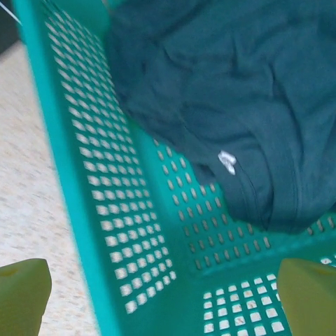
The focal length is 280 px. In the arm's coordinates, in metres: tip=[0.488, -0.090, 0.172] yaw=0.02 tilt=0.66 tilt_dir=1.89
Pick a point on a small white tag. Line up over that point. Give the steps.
Small white tag: at (227, 161)
Where the gripper would land: (201, 238)
Gap right in the image ≈ 0.024 m
Gap up in the image ≈ 0.062 m
Image right, in the arm's axes = (cos(yaw), sin(yaw)) = (cos(0.02), sin(0.02)) = (1.000, 0.020)
Image up, in the arm's axes = (-sin(yaw), cos(yaw)) = (-0.020, 1.000)
Move = gap right × image right + gap up × image up = 0.024 × (1.000, 0.020) + 0.062 × (-0.020, 1.000) = (0.023, 0.062) m
Goal = tip + move = (0.488, -0.090) + (0.023, 0.062) = (0.511, -0.028) m
Length of the move = √(0.023² + 0.062²) = 0.066 m
Lined up to begin with (within 0.02 m)? 0.066 ≥ 0.02, so no
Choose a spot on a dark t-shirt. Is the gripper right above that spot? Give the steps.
Dark t-shirt: at (249, 91)
Where the gripper would land: (201, 238)
Gap right in the image ≈ 0.044 m
Gap up in the image ≈ 0.114 m
Image right, in the arm's axes = (cos(yaw), sin(yaw)) = (cos(0.02), sin(0.02)) = (1.000, 0.020)
Image up, in the arm's axes = (-sin(yaw), cos(yaw)) = (-0.020, 1.000)
Move = gap right × image right + gap up × image up = 0.044 × (1.000, 0.020) + 0.114 × (-0.020, 1.000) = (0.042, 0.115) m
Goal = tip + move = (0.488, -0.090) + (0.042, 0.115) = (0.530, 0.025) m
Length of the move = √(0.042² + 0.115²) = 0.122 m
Lined up (within 0.02 m)? 0.122 ≥ 0.02, so no
